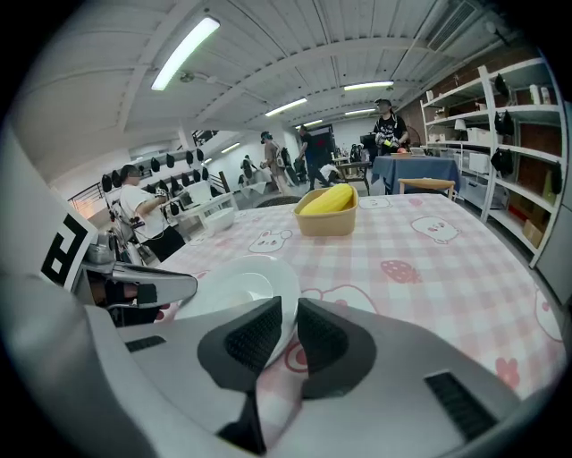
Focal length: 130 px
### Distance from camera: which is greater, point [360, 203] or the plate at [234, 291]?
From the camera's viewpoint, the farther of point [360, 203] and the plate at [234, 291] is point [360, 203].

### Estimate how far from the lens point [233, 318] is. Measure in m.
Measured from the camera, point [233, 318] is 0.070 m away.

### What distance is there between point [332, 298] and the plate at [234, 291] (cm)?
The direct distance between point [332, 298] and the plate at [234, 291] works out to 11.1 cm.

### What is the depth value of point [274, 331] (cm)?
From the viewpoint of this photo, point [274, 331] is 9.0 cm away.

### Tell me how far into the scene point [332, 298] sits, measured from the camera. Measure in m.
The camera sees point [332, 298] at a depth of 0.127 m.

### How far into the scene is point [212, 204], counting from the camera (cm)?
Measured from the camera, point [212, 204] is 151.2 cm away.

